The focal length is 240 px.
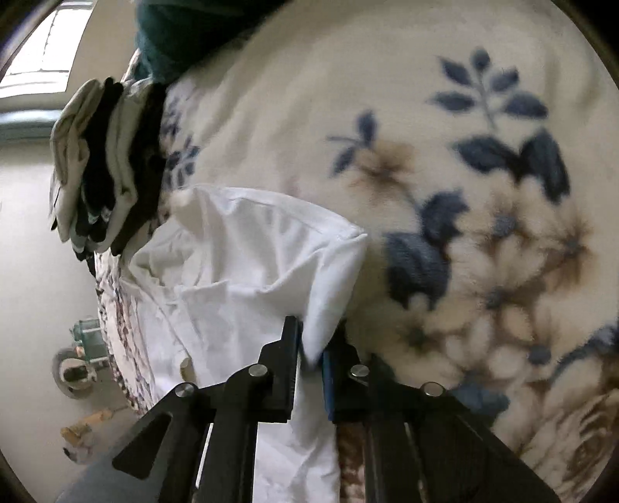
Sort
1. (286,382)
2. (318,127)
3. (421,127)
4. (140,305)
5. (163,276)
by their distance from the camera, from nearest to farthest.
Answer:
1. (286,382)
2. (421,127)
3. (318,127)
4. (163,276)
5. (140,305)

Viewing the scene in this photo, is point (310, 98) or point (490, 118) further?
point (310, 98)

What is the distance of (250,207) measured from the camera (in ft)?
0.493

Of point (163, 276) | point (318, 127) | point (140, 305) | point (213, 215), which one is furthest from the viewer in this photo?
point (140, 305)

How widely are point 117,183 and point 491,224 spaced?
36.9 centimetres

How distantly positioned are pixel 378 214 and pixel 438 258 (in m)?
0.039

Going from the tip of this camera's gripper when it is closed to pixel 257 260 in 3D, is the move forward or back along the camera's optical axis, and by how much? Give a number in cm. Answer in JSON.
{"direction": "forward", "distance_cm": 2.9}

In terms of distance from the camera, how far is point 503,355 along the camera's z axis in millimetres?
89

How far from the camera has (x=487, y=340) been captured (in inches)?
3.71

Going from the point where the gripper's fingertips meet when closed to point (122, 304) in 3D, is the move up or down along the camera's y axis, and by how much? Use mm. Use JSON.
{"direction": "down", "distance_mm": 64}

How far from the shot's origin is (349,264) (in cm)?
10.7

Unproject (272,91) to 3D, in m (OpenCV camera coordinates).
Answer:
(-0.029, -0.131, 0.146)

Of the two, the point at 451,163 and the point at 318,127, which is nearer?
the point at 451,163

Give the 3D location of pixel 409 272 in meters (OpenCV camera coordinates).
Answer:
(0.051, 0.005, 0.115)

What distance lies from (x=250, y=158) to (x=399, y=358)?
0.547ft

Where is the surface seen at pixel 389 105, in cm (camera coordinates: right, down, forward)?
(4.4, -8.9, 10.7)

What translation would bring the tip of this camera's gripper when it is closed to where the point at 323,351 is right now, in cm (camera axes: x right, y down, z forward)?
(0.5, 0.4, -2.5)

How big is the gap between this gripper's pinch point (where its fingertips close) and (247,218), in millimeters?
83

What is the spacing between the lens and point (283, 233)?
0.142 metres

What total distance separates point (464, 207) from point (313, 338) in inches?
3.85

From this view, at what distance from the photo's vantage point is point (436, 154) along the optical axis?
0.326 ft

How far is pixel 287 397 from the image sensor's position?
72 mm

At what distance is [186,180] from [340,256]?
0.636 ft

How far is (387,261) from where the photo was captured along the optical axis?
0.396 ft

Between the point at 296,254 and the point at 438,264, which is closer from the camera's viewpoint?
the point at 438,264

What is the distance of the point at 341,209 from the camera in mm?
130

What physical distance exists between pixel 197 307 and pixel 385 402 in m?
0.183
